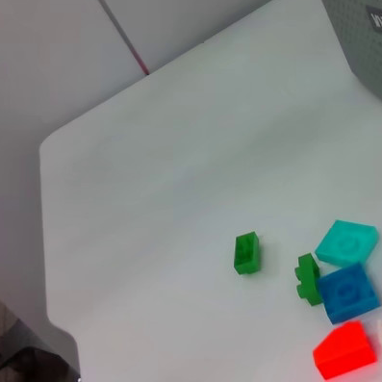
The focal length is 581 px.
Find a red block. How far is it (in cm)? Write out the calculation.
Position in the image: (346, 349)
Opposite edges: (314, 359), (369, 339)
Apparent size = √((369 − 314)² + (359 − 339)²) = 59 px
Real size ≈ 3.3 cm
Depth = focal length × real size ÷ apparent size = 581 × 3.3 ÷ 59 = 32.5 cm
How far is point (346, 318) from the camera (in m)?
0.354
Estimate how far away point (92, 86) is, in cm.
83.2
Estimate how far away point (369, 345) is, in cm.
32.3
